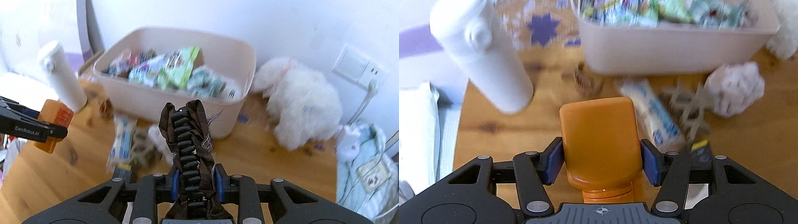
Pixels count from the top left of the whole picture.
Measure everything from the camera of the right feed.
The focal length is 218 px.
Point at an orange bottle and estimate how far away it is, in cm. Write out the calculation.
Pixel: (600, 133)
Endpoints: (564, 156), (640, 148)
Size in pixels = sqrt((640 - 564)**2 + (156 - 148)**2) = 76 px
Physical size ~ 4.5 cm
Depth = focal length * physical size / size in pixels = 218 * 4.5 / 76 = 12.9 cm
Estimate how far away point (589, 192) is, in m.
0.121
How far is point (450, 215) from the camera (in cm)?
4.7
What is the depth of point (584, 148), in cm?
12.3
